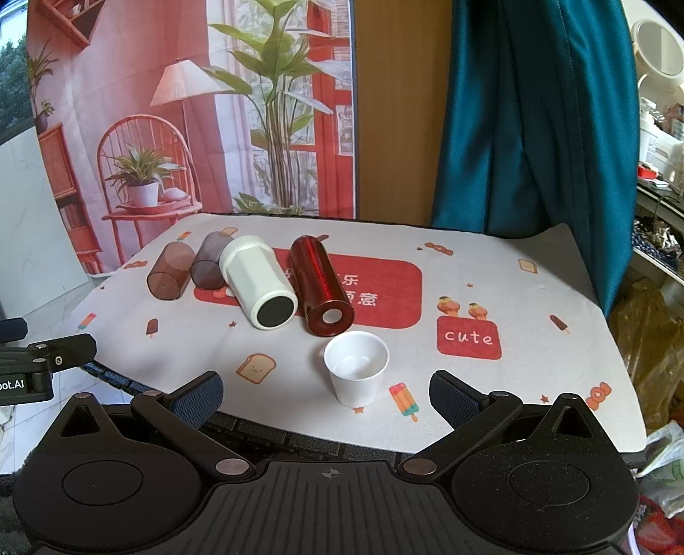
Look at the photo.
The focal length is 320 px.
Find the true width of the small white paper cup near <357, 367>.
Maybe 6.3 cm.
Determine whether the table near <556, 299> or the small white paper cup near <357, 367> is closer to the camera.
The small white paper cup is closer to the camera.
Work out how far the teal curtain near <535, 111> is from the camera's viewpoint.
Looks like 37.9 cm.
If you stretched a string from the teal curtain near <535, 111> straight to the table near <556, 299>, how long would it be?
The distance is about 32.9 cm.
